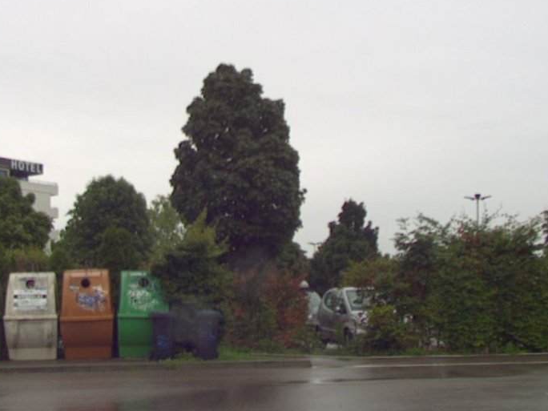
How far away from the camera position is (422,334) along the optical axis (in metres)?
17.2

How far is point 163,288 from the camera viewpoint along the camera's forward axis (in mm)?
15171

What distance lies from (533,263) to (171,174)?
29.9 feet

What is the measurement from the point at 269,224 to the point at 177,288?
609cm

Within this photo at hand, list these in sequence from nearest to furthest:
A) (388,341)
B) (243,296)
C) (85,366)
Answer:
1. (85,366)
2. (388,341)
3. (243,296)

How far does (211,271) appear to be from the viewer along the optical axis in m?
15.6

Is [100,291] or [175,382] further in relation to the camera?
[100,291]

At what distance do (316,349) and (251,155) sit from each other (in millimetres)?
4812

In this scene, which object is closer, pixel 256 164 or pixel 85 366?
pixel 85 366

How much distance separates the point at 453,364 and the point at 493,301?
1.52 metres

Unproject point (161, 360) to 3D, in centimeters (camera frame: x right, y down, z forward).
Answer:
(-210, 280, 1452)

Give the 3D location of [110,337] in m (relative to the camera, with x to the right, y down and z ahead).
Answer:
(-3.15, 2.46, 14.97)

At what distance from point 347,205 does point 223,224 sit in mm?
39634

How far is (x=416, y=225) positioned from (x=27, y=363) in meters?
8.54

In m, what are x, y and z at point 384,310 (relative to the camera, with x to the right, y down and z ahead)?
(2.27, 2.15, 17.01)

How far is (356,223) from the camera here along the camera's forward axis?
5816 centimetres

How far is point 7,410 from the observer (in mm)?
14310

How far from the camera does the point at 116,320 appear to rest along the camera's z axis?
15582 mm

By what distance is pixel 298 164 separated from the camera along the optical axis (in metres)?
20.6

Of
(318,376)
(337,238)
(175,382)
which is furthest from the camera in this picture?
(337,238)

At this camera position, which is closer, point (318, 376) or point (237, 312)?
point (318, 376)

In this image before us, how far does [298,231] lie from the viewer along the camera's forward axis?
67.8 ft

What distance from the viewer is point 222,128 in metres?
19.9
